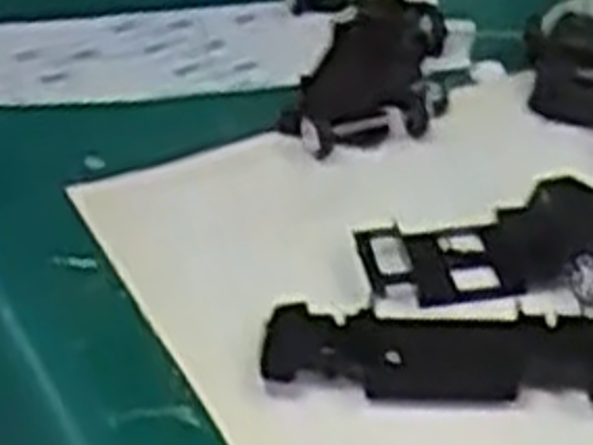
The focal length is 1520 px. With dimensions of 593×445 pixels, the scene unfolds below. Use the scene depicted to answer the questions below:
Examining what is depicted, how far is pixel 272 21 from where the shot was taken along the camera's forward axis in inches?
30.02

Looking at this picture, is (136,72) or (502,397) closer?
(502,397)

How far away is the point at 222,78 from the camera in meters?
0.715

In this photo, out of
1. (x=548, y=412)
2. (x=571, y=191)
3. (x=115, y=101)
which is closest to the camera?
(x=548, y=412)

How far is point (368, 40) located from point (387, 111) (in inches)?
2.08

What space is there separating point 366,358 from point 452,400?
0.035 metres

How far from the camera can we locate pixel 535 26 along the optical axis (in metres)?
0.695

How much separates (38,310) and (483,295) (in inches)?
6.55

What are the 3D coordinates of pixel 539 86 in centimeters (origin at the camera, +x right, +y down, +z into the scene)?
(10.9, -6.1, 67.3)

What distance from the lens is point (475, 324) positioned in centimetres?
54.9

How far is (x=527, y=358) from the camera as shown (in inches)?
20.69

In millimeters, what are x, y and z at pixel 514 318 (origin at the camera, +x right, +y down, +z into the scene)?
(79, 35, 546)

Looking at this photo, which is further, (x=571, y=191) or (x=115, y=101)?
(x=115, y=101)

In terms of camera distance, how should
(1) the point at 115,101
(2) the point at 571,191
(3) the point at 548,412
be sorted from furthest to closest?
(1) the point at 115,101 > (2) the point at 571,191 > (3) the point at 548,412

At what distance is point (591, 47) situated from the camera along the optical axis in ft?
2.249

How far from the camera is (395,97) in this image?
0.657 metres

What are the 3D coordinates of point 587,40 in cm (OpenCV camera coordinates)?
(13.3, -8.4, 68.8)

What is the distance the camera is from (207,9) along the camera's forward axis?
764mm

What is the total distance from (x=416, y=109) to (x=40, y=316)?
18.1 cm

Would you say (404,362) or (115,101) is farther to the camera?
(115,101)

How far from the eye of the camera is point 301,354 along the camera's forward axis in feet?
1.743

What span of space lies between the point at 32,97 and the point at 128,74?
4.5cm

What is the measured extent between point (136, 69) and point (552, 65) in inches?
7.65
